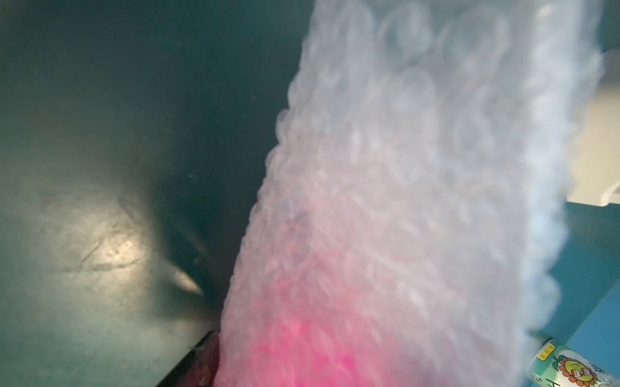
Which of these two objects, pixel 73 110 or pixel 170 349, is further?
pixel 170 349

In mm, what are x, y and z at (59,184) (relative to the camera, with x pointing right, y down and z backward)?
(-75, -4, -66)

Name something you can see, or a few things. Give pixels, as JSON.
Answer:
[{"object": "roll", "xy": [418, 150]}]

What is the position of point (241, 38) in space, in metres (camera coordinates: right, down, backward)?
(-0.022, -0.049, -0.071)

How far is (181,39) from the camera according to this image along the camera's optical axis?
0.215 ft

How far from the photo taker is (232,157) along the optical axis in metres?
0.08

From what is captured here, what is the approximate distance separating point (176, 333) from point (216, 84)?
10.0 cm

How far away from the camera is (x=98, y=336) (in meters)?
0.08

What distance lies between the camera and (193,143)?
0.08 meters

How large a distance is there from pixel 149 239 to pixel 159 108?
0.04 m

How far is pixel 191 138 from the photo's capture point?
7.5 centimetres

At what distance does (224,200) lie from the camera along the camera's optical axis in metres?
0.09

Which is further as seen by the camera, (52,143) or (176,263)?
(176,263)

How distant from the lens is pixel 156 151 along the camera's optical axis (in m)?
0.07

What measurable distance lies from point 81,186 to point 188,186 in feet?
0.10

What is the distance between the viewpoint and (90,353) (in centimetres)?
8.5
